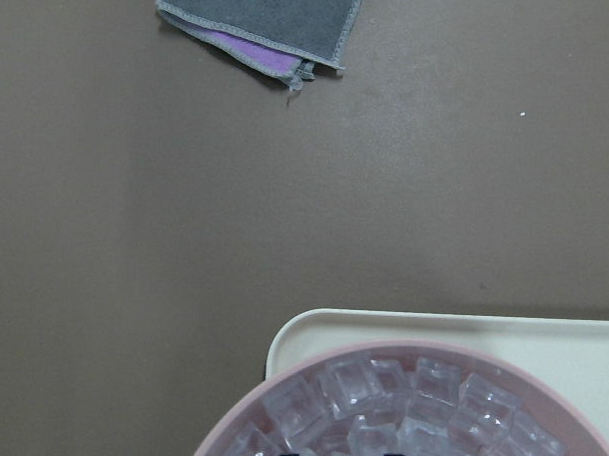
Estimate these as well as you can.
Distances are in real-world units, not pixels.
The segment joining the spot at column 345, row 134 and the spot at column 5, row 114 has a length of 23.5 centimetres.
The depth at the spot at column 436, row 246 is 30.2 centimetres.
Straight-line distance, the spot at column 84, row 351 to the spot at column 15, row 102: 18.0 centimetres.
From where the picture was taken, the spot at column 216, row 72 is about 32.5 centimetres away.
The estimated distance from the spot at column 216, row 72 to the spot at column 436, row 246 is 19.2 centimetres.
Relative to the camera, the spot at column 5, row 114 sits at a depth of 31.9 centimetres.
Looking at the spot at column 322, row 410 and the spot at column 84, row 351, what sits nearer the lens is the spot at column 322, row 410.
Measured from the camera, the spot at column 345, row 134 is 31.6 centimetres away.
